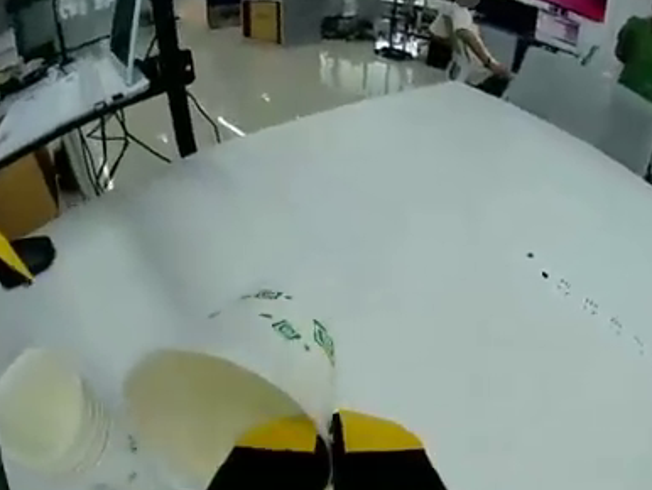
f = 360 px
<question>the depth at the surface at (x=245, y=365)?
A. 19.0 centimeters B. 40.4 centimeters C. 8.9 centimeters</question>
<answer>C</answer>
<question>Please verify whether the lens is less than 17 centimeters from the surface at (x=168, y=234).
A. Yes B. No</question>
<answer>B</answer>
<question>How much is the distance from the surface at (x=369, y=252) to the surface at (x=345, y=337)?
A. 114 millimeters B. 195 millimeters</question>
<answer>A</answer>
